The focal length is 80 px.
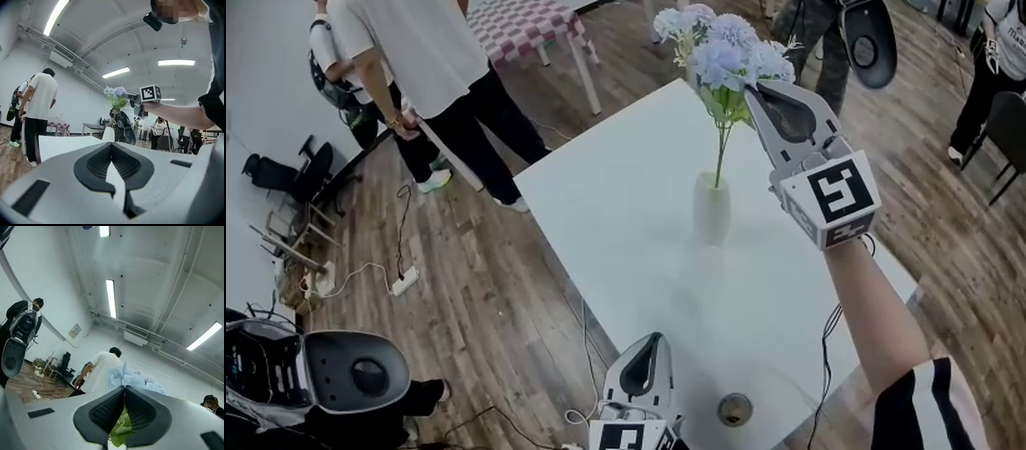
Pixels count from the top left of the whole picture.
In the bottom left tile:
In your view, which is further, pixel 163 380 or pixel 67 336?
pixel 67 336

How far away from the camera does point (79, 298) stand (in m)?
2.817

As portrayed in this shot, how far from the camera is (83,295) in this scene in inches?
114.32

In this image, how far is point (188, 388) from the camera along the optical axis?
1904mm

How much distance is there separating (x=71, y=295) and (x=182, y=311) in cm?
351.9

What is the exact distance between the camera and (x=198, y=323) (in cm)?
162.0

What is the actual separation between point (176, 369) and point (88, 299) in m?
4.447

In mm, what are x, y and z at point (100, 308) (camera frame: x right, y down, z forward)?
(-521, -1243, 3373)

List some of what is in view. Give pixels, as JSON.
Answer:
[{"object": "flowers", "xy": [134, 380]}]

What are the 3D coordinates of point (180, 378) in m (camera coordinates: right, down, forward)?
(2.658, 1.566, 2.229)

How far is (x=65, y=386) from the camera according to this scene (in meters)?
2.456

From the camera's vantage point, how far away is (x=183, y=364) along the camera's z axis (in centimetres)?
210.2

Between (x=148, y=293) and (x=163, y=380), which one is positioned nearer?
(x=148, y=293)

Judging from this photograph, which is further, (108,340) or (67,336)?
(108,340)

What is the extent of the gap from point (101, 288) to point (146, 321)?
6.439 ft

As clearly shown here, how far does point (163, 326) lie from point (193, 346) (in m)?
1.134

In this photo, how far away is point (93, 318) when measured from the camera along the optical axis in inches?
150.21

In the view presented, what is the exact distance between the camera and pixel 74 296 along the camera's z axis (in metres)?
2.603
